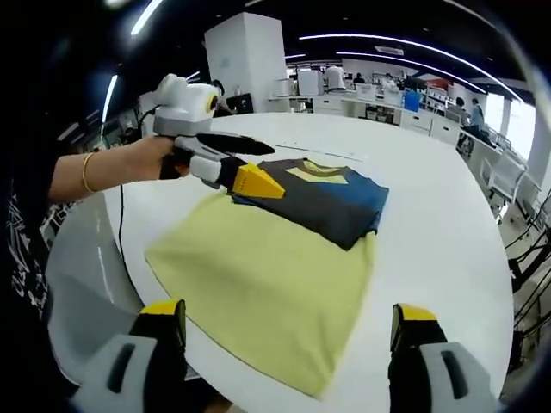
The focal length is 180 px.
<question>How far would I have to move to get from point [298, 298] to point [244, 91] in a straight line? Answer in m. Leave out the unit.</question>
<answer>3.136</answer>
<question>What depth would a depth sensor at the camera report for point [298, 298]? Answer in m. Leave out the unit.</question>
<answer>0.207</answer>
<question>Is distance camera to point [244, 91] smaller than 5m?</question>
<answer>yes</answer>
<question>Say which is nearer to the lens: point [391, 203] or point [203, 354].</question>
<answer>point [203, 354]</answer>
<question>Guess how far point [352, 192] is from the lens. Answer in m. Leave out the unit.</question>
<answer>0.338</answer>
<question>What's the depth of point [424, 271] in this frame? Answer in m. Leave out the unit.</question>
<answer>0.195</answer>
<question>From the viewpoint of this shot, is point [381, 287] under 0.09m away?</question>
<answer>no</answer>
